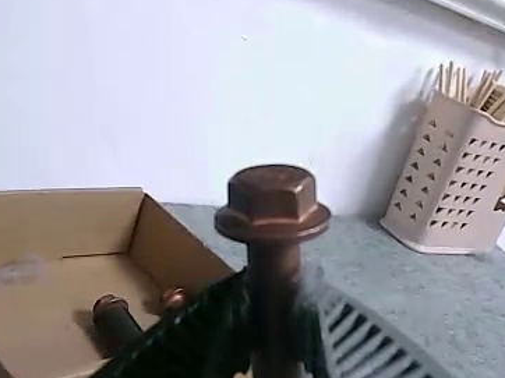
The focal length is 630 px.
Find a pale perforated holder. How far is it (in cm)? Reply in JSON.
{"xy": [469, 166], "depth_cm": 65.5}
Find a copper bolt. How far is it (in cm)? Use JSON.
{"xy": [274, 212], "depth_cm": 11.1}
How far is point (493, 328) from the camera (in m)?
0.550
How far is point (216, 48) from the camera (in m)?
0.514
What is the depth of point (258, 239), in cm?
11.0
